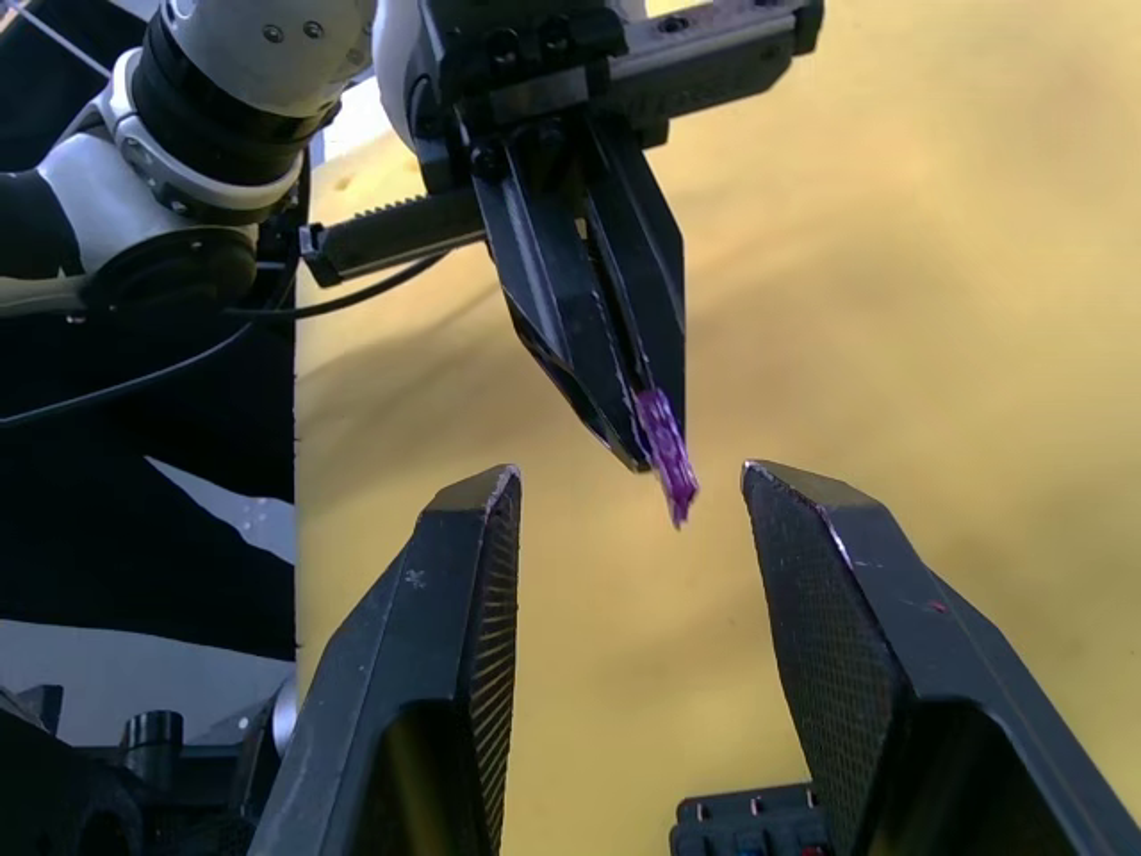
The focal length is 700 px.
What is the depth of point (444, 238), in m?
0.16
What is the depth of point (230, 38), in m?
0.20
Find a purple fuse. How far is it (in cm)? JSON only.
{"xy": [667, 446], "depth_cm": 10.6}
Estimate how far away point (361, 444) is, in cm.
34.6
